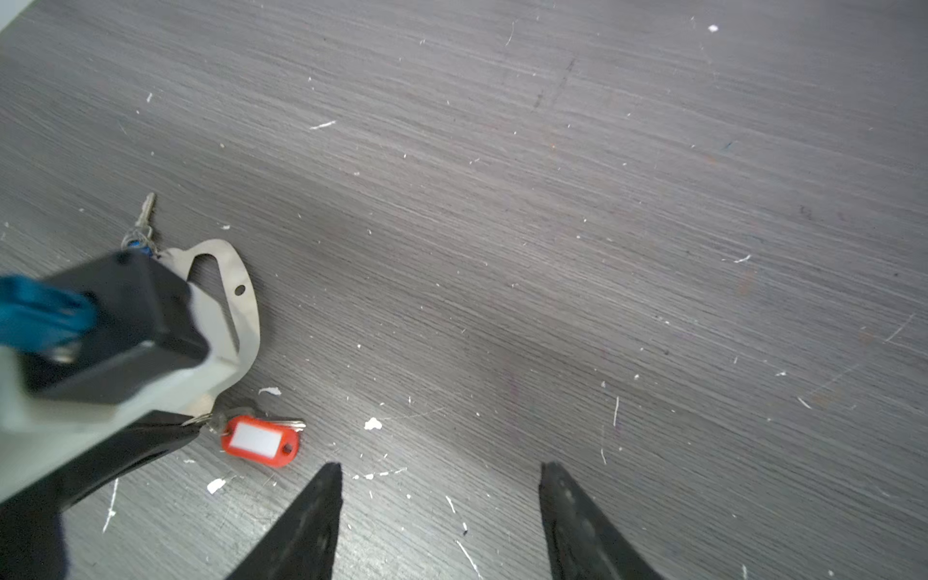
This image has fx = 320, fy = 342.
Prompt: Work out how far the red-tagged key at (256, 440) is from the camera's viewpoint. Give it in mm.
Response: 206 millimeters, roughly.

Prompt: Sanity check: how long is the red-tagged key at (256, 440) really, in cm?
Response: About 5 centimeters.

